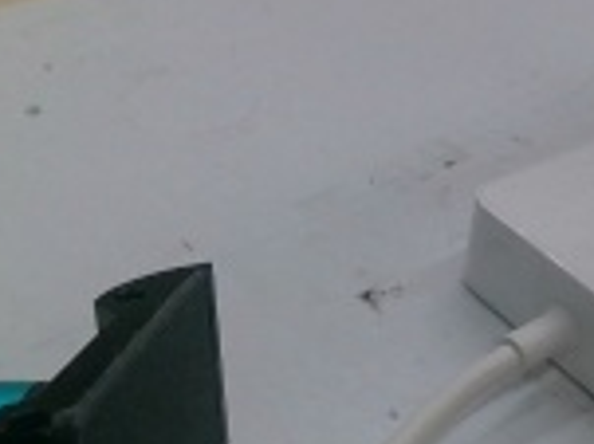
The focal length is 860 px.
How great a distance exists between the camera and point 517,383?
8.30 inches

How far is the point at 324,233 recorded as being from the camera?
0.870ft

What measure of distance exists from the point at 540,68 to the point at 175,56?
15.0 cm

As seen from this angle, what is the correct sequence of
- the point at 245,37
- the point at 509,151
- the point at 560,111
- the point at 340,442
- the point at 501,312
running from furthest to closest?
the point at 245,37, the point at 560,111, the point at 509,151, the point at 501,312, the point at 340,442

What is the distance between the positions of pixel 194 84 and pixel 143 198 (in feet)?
0.252

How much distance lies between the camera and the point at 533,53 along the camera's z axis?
0.367 metres

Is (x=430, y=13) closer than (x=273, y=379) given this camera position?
No

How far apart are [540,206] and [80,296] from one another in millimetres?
127

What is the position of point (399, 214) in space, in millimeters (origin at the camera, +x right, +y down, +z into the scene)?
(33, -2, 273)

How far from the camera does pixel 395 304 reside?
0.238m

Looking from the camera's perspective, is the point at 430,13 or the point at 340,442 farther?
the point at 430,13

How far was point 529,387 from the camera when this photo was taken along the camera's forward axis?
0.210m

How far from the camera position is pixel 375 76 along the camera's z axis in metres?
0.350

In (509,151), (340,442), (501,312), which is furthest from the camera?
(509,151)

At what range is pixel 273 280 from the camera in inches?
9.78

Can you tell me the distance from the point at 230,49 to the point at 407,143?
100 mm

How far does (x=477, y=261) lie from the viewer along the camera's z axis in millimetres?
231

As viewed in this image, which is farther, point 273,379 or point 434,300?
point 434,300

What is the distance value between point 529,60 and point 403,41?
0.181ft

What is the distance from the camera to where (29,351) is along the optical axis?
0.229 meters

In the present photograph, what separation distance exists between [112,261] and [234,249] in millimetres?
34

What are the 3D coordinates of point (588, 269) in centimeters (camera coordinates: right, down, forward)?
(7.1, 1.1, 20.0)

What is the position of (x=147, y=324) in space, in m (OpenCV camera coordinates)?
(-0.015, 0.011, 0.091)
